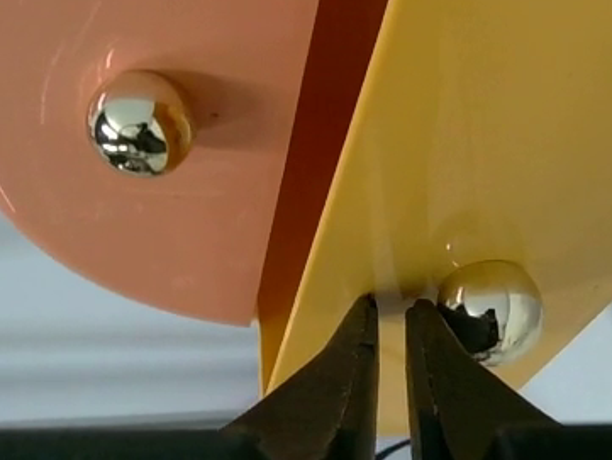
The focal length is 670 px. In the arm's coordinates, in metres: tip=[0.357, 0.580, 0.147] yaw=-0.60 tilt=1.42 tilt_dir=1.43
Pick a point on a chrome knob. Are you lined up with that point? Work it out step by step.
Chrome knob: at (139, 116)
Going straight down, the gripper lands at: (543, 313)
Error right in the picture ≈ 0.002 m
Error up in the picture ≈ 0.039 m
Picture right, in the arm's axes = (cos(yaw), sin(yaw)) = (cos(-0.60), sin(-0.60)) = (0.825, -0.565)
Picture up, in the arm's axes = (-sin(yaw), cos(yaw)) = (0.565, 0.825)
Move = error right × picture right + error up × picture up = 0.002 × (0.825, -0.565) + 0.039 × (0.565, 0.825) = (0.024, 0.031) m
Goal = tip + move = (0.357, 0.580) + (0.024, 0.031) = (0.381, 0.611) m
Length of the move = √(0.024² + 0.031²) = 0.039 m
Lined up (within 0.02 m)? 0.039 ≥ 0.02, so no
